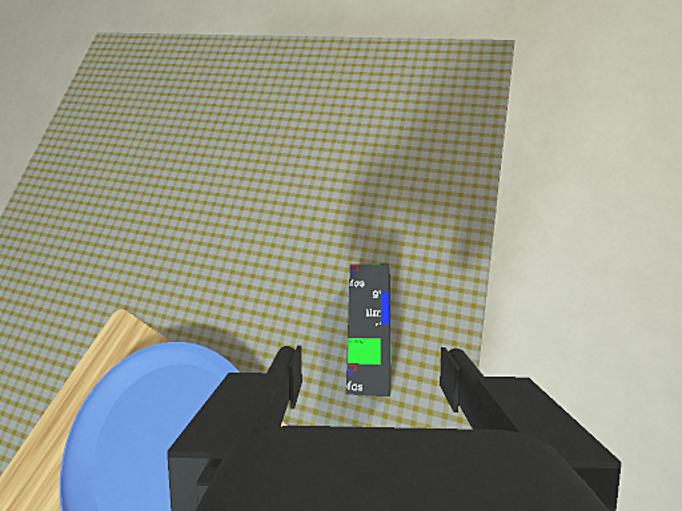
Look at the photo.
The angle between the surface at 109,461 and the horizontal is 0°.
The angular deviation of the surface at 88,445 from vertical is 66°.
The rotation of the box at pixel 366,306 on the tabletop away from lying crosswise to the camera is 88°.
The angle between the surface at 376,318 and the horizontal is 0°.
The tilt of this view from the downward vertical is 20°.
